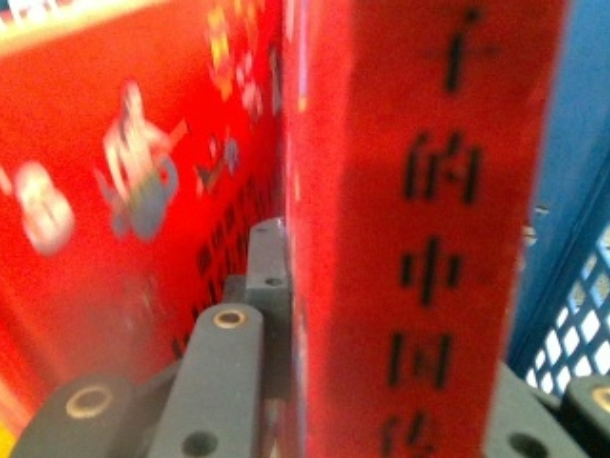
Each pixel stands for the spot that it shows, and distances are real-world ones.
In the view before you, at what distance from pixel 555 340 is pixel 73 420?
253 millimetres

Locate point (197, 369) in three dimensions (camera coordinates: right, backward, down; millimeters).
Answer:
(-16, -59, 20)

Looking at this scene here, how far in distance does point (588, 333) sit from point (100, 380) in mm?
219

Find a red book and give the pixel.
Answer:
(427, 191)

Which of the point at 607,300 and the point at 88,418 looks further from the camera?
the point at 607,300

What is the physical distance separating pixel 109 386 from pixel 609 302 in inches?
8.08

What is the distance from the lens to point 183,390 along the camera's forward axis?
0.180ft

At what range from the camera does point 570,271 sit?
0.724 ft

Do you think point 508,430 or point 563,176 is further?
point 563,176

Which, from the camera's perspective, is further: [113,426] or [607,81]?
[607,81]

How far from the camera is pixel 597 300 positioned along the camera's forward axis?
0.198 metres

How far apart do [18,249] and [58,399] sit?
0.084 feet

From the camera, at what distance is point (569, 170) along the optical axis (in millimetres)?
203

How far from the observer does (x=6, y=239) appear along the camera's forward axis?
62 mm

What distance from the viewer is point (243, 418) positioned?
51mm

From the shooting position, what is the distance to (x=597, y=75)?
17.9cm

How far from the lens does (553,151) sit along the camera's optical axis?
0.201m

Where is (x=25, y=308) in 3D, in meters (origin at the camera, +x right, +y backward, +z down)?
(-0.045, -0.063, 0.013)
